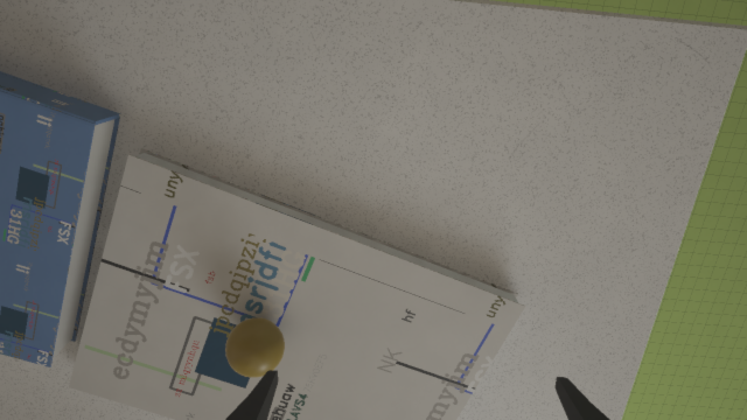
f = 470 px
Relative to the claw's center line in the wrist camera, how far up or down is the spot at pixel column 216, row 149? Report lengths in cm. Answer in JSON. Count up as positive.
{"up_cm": 5.0}
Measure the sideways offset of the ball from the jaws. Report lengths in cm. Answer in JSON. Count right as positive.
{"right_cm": -7.8}
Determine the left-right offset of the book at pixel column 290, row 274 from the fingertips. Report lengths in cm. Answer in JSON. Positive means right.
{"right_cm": -6.3}
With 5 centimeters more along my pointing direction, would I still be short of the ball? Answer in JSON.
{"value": true}
